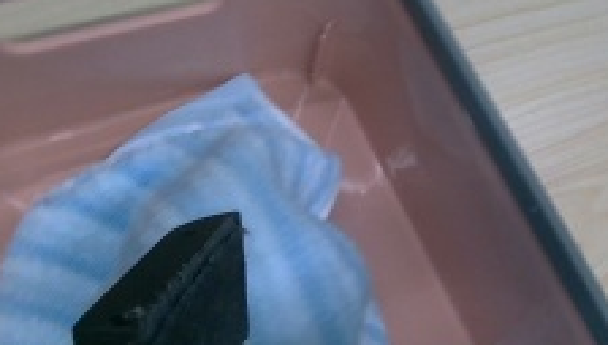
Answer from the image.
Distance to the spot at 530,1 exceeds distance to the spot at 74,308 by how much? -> 115 mm
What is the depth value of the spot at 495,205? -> 197 mm
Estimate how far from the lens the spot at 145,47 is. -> 249 mm
